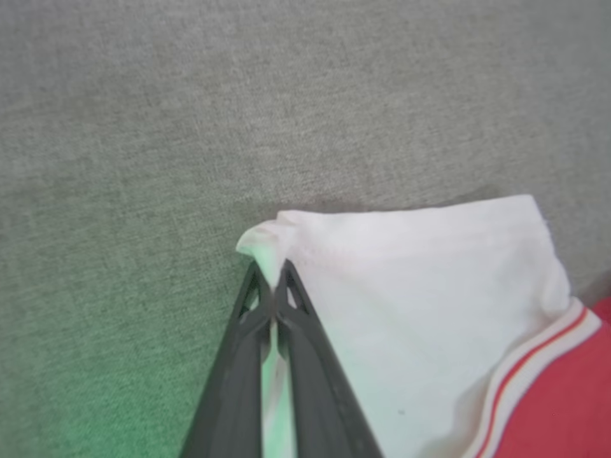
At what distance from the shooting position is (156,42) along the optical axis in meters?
0.12

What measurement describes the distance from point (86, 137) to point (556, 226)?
0.811 feet

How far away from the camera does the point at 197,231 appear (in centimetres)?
12.0

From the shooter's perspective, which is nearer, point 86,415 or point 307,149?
point 86,415

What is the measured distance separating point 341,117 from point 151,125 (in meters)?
0.09

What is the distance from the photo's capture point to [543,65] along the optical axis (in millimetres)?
210

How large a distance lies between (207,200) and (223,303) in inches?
1.65

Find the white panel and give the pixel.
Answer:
(414, 287)

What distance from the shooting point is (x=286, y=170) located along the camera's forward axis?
5.33 inches

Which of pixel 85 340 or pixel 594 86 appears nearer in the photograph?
pixel 85 340

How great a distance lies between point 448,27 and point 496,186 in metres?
0.10

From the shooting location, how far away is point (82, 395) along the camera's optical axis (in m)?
0.10

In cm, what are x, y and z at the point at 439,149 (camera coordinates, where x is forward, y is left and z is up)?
(16.6, -6.9, 4.2)

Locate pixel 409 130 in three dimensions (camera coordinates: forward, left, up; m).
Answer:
(0.161, -0.053, 0.050)

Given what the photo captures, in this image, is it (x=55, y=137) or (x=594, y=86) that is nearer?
(x=55, y=137)

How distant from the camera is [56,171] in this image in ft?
0.34

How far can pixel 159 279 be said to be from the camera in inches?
4.46

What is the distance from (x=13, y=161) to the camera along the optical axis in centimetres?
10.0
